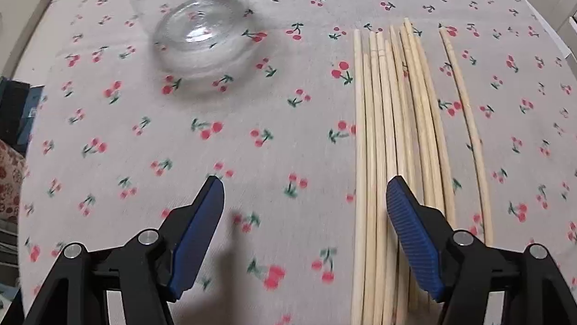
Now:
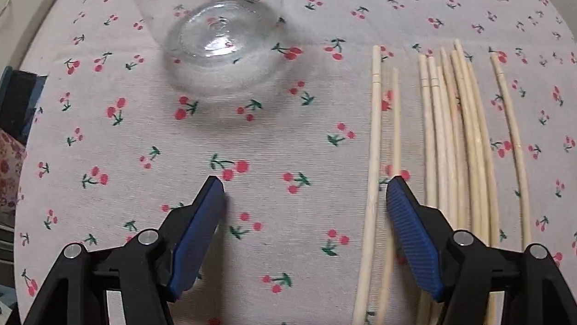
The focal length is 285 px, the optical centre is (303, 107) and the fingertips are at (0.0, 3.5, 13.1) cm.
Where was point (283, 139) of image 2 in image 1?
[251, 103]
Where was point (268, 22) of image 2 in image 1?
[239, 13]
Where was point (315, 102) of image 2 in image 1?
[277, 73]
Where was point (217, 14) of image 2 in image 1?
[196, 9]
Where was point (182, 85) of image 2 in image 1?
[168, 67]
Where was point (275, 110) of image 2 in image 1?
[244, 81]
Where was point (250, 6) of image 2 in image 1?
[224, 1]
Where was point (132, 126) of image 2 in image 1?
[126, 101]
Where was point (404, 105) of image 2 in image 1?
[354, 72]
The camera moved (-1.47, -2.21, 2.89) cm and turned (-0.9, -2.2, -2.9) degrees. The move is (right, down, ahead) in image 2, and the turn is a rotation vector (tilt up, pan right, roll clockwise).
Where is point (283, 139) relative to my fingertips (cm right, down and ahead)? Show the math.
In image 1: (251, 103)
Lens distortion: small
Corrected for the turn = (251, 103) rotated by (0.9, 2.2, 2.9) degrees = (263, 96)
Shift in y = 96 - 139 = -43 px
Pixels from centre = 96 - 107 = -11 px
Depth = (focal length * move down - pixels from centre * move ahead) / shift = (285 * (-2.21) - (-11) * 2.89) / (-43) = (-629.85 - (-31.79)) / (-43) = -598.06 / (-43) = 13.9 cm
Right of the camera = (x - centre x) * depth / focal length = (283 - 303) * 13.9 / 285 = -1.0 cm
Down from the camera = (y - centre y) * depth / focal length = (139 - 107) * 13.9 / 285 = 1.6 cm
From the fingertips = (right, down, depth) - fingertips = (-1.0, 1.6, 13.9) - (0.0, 3.5, 13.1) = (-1.0, -1.9, 0.8) cm
Is that point where the fingertips would close? maybe
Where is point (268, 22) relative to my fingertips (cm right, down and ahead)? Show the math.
In image 1: (239, 13)
Lens distortion: too large to triangulate
Estimated depth ≈ 16.8 cm
Right of the camera ≈ -2.1 cm
Down from the camera ≈ -5.2 cm
From the fingertips = (right, down, depth) - fingertips = (-2.1, -5.2, 16.8) - (0.0, 3.5, 13.1) = (-2.1, -8.7, 3.7) cm
Is that point where the fingertips would close? no
